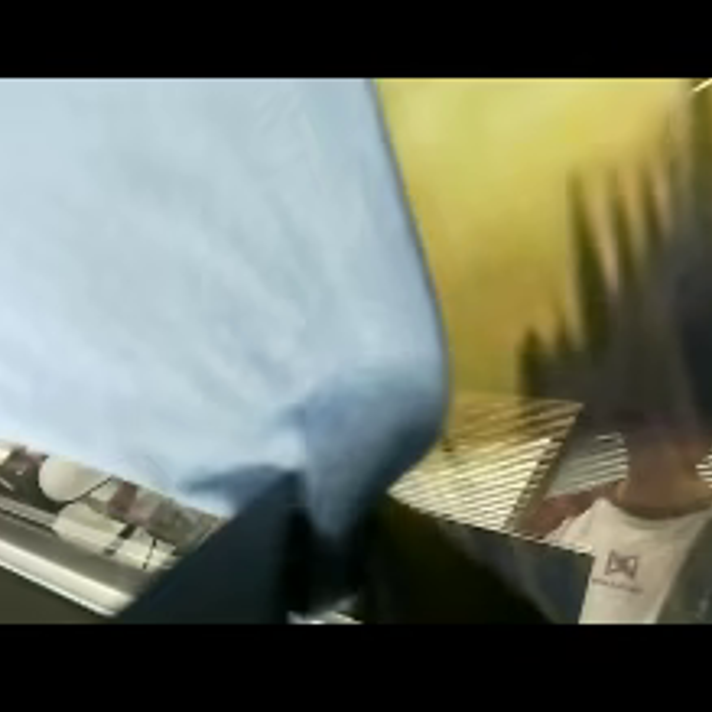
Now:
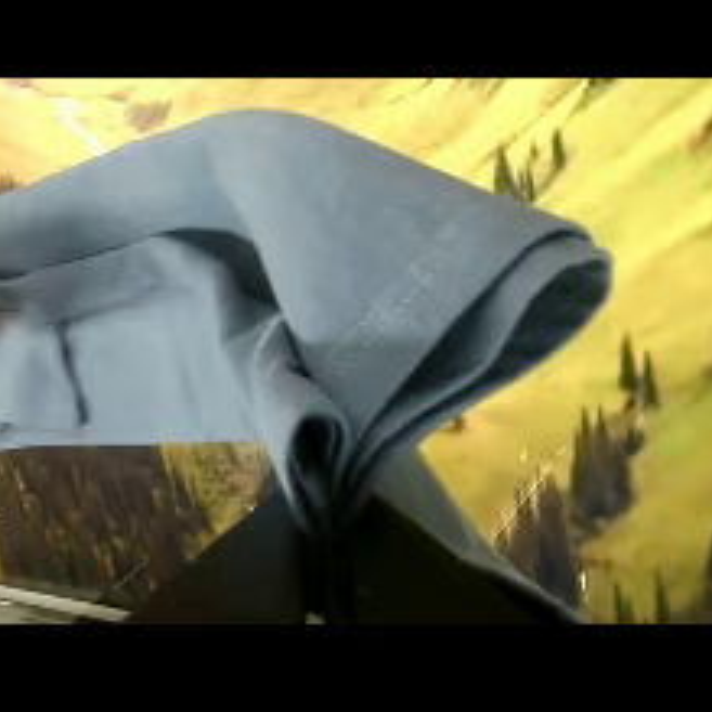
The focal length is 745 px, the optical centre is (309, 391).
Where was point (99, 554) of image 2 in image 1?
out of view
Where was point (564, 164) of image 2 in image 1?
out of view
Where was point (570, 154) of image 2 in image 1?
out of view
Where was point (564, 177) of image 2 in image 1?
out of view
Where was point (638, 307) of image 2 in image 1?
out of view
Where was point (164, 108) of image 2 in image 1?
out of view
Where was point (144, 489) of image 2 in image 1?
out of view
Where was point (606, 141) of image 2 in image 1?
out of view
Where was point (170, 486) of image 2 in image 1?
out of view
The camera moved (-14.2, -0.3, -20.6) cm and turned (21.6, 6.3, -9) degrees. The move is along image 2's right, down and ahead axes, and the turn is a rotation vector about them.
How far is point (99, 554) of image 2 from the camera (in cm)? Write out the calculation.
In image 1: out of view, so can't triangulate
Depth by eye ≈ 62.2 cm
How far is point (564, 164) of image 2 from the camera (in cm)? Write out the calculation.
In image 1: out of view, so can't triangulate
Depth by eye ≈ 33.9 cm
